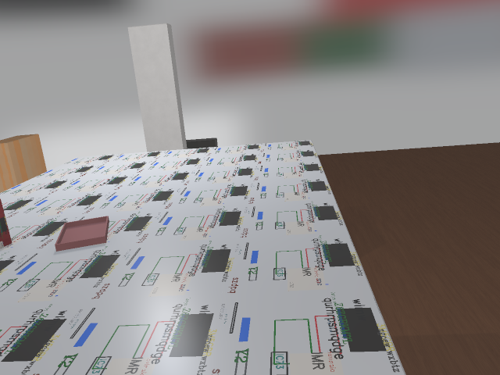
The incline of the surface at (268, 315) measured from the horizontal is 0°.
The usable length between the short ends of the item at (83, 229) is 0.107 meters.
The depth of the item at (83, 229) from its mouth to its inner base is 0.009 meters.
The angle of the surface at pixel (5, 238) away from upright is 0°.
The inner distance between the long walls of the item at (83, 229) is 0.074 meters.
